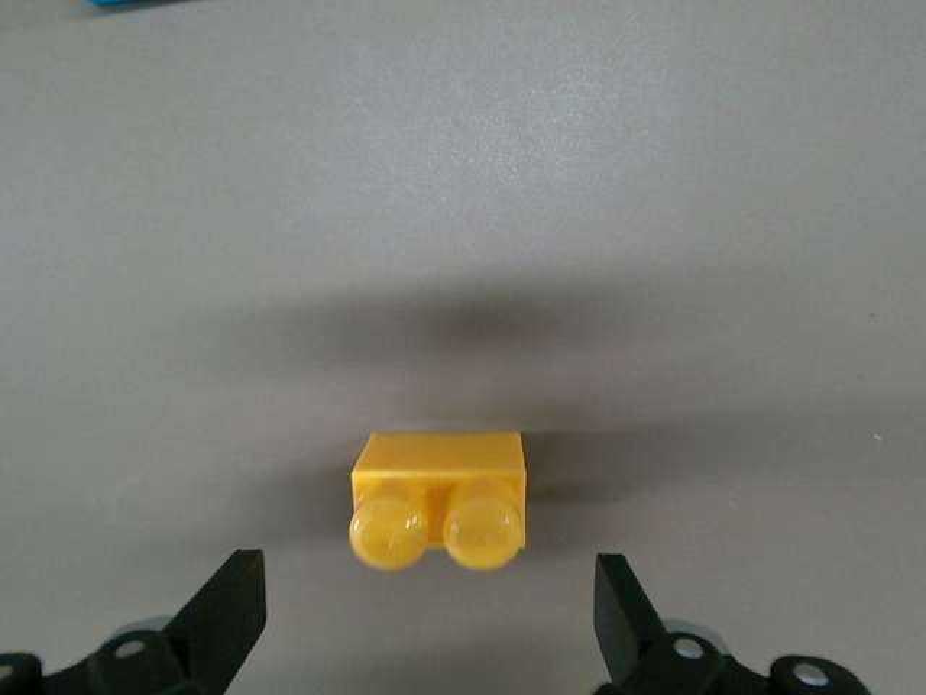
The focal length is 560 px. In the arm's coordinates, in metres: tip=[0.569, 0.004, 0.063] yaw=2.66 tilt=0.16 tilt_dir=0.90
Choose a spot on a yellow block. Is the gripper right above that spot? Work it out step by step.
Yellow block: at (428, 491)
Going straight down, the gripper lands at: (439, 518)
Error right in the picture ≈ -0.005 m
Error up in the picture ≈ 0.004 m
Picture right, in the arm's axes = (cos(yaw), sin(yaw)) = (cos(2.66), sin(2.66)) = (-0.886, 0.463)
Picture up, in the arm's axes = (-sin(yaw), cos(yaw)) = (-0.463, -0.886)
Move = error right × picture right + error up × picture up = -0.005 × (-0.886, 0.463) + 0.004 × (-0.463, -0.886) = (0.003, -0.006) m
Goal = tip + move = (0.569, 0.004) + (0.003, -0.006) = (0.572, -0.002) m
Length of the move = √(0.003² + (-0.006)²) = 0.007 m
Lined up (within 0.02 m)? 0.007 < 0.02, so yes
